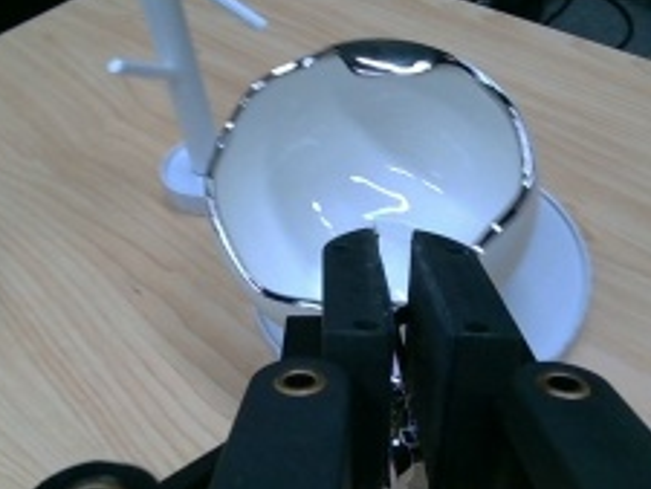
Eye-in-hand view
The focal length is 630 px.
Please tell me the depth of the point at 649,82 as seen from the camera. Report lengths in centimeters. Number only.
41.4
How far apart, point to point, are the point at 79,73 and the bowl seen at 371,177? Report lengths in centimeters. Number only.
30.5
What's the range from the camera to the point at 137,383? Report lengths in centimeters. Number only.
30.3
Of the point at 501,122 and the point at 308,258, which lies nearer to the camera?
point at 501,122
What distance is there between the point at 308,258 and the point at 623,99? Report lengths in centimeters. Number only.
25.1
